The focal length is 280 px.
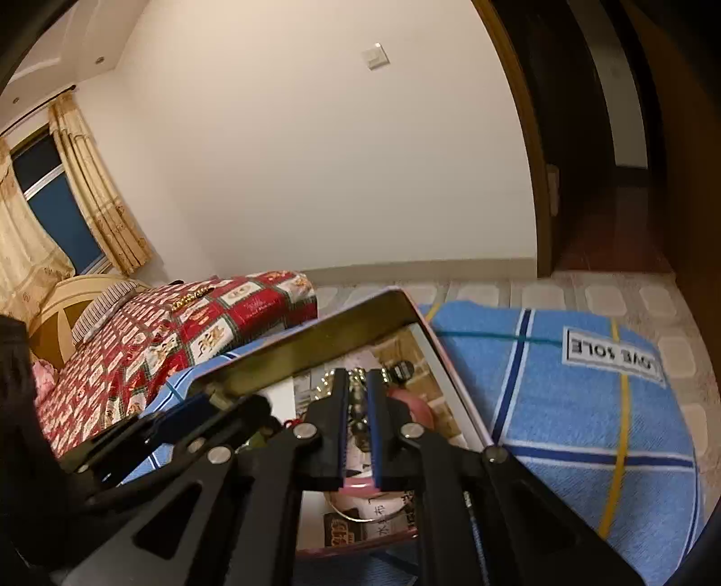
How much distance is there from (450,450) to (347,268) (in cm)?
150.4

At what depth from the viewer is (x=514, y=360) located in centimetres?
15.3

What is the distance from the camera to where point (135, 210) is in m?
1.62

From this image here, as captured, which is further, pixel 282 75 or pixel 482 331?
pixel 282 75

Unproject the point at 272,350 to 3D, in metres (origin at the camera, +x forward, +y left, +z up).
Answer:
(0.207, 0.062, -0.033)

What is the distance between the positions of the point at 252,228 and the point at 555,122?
258.9cm

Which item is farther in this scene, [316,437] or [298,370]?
[298,370]

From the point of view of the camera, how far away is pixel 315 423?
8.5 cm

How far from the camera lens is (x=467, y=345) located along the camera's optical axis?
18.1 cm

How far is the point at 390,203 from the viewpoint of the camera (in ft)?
3.79

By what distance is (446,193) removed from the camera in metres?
1.01

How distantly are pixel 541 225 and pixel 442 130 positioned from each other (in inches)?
21.48

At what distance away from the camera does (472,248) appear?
44.49 inches

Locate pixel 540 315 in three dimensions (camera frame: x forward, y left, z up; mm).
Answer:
(172, -140, -6)

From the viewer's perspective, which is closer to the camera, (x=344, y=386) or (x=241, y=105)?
(x=344, y=386)

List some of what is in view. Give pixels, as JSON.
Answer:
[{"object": "chain", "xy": [358, 397]}]

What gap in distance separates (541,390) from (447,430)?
0.06m

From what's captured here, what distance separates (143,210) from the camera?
1.67m
